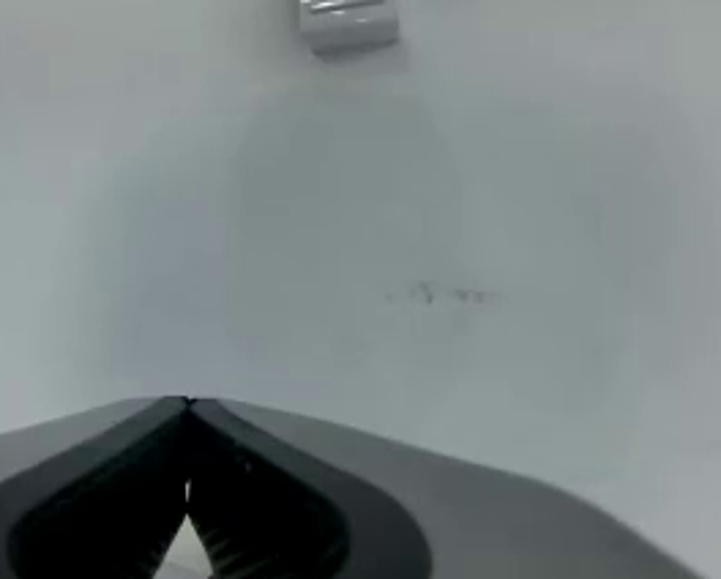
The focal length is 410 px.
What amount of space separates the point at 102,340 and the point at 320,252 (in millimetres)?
258

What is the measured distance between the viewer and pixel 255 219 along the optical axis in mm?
367

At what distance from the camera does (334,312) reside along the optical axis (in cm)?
36.3

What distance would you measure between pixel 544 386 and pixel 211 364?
28.3 cm

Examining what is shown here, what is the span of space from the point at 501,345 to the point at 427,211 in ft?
0.394

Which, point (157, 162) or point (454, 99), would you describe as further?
point (157, 162)

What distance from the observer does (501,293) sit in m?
0.347

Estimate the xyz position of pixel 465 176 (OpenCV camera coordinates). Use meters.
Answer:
(0.089, -0.089, 0.346)

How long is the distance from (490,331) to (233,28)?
1.227 feet

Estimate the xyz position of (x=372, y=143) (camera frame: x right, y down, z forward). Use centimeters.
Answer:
(1.5, -12.4, 35.2)

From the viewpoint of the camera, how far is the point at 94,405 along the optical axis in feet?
1.297

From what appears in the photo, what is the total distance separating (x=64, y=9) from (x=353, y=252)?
0.524 m

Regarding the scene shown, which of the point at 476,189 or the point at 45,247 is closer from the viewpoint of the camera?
the point at 476,189

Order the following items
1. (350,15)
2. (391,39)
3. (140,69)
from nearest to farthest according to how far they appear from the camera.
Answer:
(350,15) < (391,39) < (140,69)

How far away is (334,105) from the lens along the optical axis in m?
0.354

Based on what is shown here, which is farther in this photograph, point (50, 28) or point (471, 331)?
point (50, 28)

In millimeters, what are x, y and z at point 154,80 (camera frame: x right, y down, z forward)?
(-215, -229, 372)

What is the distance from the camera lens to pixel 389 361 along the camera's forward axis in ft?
1.180

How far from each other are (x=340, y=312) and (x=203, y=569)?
0.303 m

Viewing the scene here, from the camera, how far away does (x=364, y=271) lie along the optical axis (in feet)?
1.177

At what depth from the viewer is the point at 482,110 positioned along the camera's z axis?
340 mm

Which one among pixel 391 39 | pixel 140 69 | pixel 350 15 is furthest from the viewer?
pixel 140 69

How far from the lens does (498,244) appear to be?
1.134 ft
